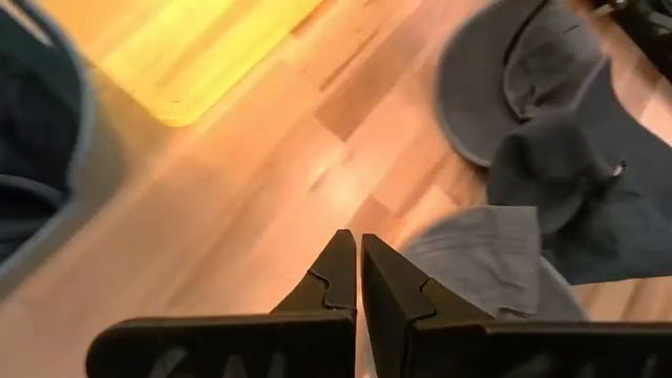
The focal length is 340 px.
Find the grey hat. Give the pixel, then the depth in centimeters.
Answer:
(483, 264), 31.5 centimeters

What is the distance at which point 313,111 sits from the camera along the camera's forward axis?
0.987ft

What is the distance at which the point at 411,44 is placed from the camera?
0.344 m

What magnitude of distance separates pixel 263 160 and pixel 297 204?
4.6 centimetres

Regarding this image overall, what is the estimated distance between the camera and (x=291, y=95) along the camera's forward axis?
297 millimetres

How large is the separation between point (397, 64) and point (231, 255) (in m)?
0.237

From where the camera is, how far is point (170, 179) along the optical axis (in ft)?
0.844

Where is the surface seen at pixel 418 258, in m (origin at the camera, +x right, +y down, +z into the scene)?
(0.068, 0.057, 0.289)

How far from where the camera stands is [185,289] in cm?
25.0

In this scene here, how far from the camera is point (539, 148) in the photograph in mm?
283

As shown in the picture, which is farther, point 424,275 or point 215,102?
point 215,102

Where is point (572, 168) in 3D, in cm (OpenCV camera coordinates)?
(20.6, -2.1, 29.6)

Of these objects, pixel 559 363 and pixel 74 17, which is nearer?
pixel 559 363

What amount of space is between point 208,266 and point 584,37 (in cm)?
42.5

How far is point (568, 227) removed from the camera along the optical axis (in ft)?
1.114

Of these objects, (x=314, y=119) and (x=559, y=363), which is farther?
(x=314, y=119)

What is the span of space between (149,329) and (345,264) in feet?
0.168

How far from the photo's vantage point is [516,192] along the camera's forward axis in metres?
0.313
